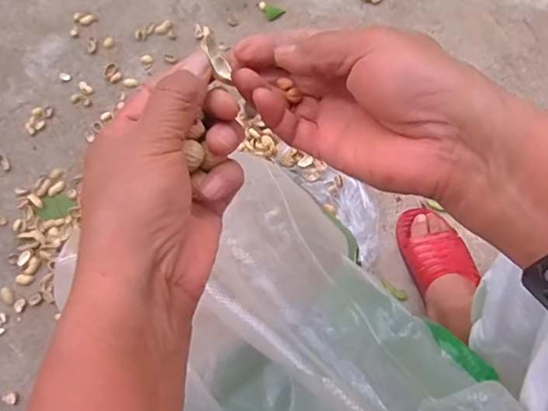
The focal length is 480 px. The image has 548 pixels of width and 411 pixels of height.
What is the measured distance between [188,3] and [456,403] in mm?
838

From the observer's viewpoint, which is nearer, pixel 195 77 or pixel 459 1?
pixel 195 77

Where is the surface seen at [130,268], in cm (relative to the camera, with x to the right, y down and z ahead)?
(-5.9, 2.6, 19.8)

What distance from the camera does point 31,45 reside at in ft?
2.939

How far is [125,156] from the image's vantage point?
0.212 metres

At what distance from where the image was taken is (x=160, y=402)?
0.659 ft

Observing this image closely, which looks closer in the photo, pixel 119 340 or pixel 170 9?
pixel 119 340

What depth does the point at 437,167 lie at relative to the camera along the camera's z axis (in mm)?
220

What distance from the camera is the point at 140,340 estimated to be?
19.8 cm

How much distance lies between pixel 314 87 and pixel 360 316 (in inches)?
7.68

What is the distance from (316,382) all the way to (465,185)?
19.7 cm

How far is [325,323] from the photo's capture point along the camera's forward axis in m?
0.408

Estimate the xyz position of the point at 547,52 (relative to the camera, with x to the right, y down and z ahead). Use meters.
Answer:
(0.493, -0.276, 0.864)

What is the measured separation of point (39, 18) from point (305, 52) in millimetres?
853

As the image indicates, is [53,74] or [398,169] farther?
[53,74]

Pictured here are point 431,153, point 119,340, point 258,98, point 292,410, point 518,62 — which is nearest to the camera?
point 119,340

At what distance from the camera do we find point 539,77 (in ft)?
2.724

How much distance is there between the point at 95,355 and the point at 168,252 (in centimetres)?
5.0

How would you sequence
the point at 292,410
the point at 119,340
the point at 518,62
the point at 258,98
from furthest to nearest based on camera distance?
the point at 518,62 → the point at 292,410 → the point at 258,98 → the point at 119,340

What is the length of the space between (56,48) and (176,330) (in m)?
0.844

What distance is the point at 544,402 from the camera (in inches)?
12.22

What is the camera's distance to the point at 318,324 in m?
0.412

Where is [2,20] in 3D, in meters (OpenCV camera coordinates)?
(-0.518, -0.353, 0.915)
